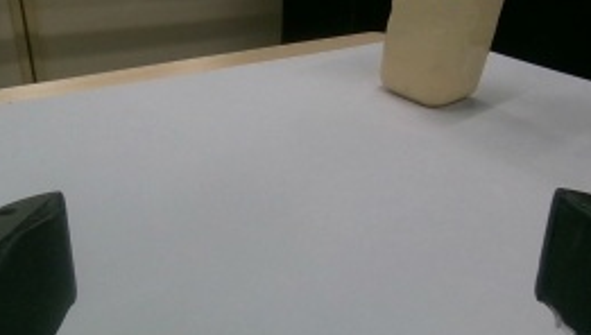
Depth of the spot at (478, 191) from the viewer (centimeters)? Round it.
~37 centimeters
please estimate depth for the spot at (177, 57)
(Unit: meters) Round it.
~1.73 meters
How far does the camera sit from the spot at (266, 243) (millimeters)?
~285 millimeters
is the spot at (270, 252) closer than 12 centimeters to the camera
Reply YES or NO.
NO
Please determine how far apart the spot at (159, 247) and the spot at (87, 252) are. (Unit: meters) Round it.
~0.04 meters
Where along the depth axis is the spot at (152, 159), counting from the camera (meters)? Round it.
~0.35 meters
